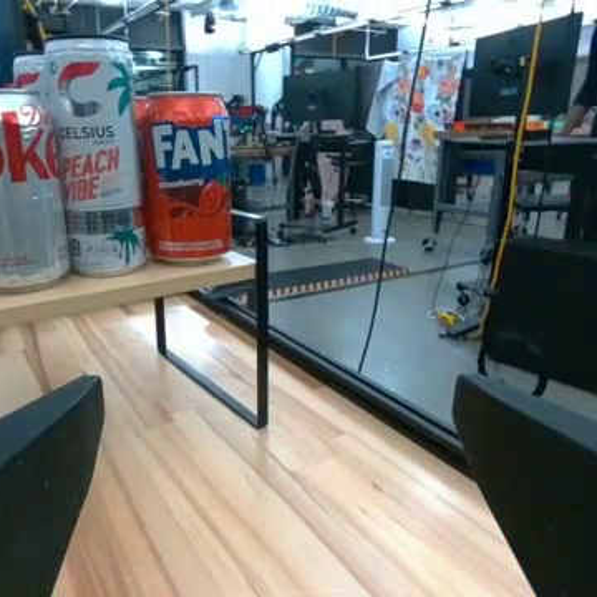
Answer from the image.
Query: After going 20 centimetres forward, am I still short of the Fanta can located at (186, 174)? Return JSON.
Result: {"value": true}
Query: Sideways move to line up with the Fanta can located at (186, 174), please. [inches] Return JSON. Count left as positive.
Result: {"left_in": 1.8}
